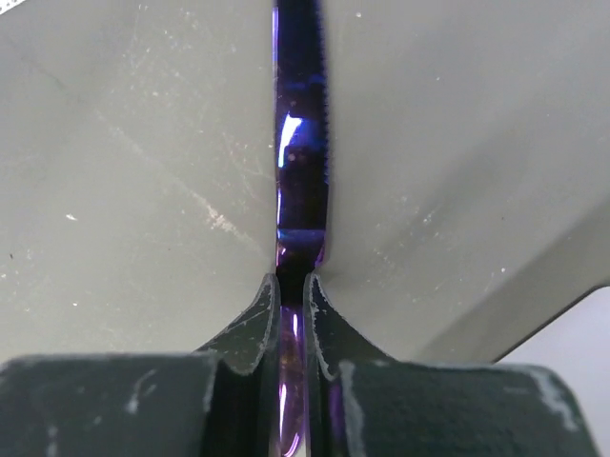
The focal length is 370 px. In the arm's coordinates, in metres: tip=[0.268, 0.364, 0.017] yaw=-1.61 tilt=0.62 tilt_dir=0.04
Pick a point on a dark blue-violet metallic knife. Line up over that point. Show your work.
Dark blue-violet metallic knife: at (301, 124)
Where the gripper would land: (296, 279)
Error right in the picture ≈ 0.002 m
Error up in the picture ≈ 0.061 m
Picture right, in the arm's axes = (cos(yaw), sin(yaw)) = (cos(-1.61), sin(-1.61)) = (-0.039, -0.999)
Picture up, in the arm's axes = (-sin(yaw), cos(yaw)) = (0.999, -0.039)
Move = error right × picture right + error up × picture up = 0.002 × (-0.039, -0.999) + 0.061 × (0.999, -0.039) = (0.061, -0.004) m
New position = tip + move = (0.268, 0.364) + (0.061, -0.004) = (0.329, 0.360) m
Length of the move = √(0.061² + (-0.004)²) = 0.061 m
Already lined up (within 0.02 m)? 0.061 ≥ 0.02, so no
